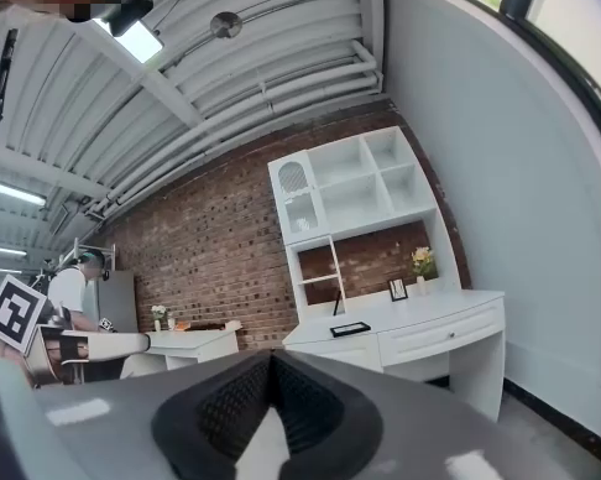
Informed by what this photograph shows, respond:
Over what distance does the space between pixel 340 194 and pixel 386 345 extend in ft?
3.348

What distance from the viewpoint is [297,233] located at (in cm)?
116.5

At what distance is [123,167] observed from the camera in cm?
179.0

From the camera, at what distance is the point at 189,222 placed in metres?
1.746

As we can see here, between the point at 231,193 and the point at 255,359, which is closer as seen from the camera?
the point at 255,359

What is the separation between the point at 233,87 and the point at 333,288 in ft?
6.867

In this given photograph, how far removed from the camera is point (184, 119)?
147.0cm

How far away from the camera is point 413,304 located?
0.924 meters

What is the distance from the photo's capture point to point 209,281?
1.557 m

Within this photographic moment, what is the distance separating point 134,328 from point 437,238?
2997mm

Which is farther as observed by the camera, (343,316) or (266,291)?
(266,291)

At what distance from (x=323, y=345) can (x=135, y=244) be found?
2569 millimetres

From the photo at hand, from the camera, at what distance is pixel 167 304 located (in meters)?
1.599

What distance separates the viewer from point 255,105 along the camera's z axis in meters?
1.393

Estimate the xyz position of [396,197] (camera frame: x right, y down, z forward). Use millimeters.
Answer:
(704, -317, 1324)

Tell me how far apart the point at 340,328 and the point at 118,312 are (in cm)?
228.4

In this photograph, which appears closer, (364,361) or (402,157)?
(364,361)

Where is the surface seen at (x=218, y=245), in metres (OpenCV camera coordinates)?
(-0.755, 0.044, 1.618)

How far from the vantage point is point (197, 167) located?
1897 mm

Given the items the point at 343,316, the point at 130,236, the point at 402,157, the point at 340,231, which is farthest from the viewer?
the point at 130,236

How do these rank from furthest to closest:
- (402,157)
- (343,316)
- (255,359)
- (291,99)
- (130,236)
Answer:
(130,236)
(291,99)
(402,157)
(343,316)
(255,359)

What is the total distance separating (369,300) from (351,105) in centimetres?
178.3

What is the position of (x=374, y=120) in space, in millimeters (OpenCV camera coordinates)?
(703, -1110, 1589)
